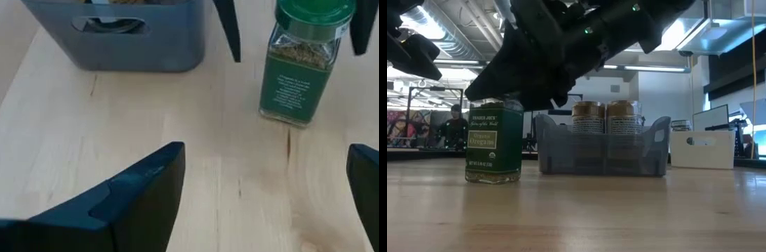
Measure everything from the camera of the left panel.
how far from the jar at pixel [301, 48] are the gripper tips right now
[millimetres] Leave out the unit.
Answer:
97
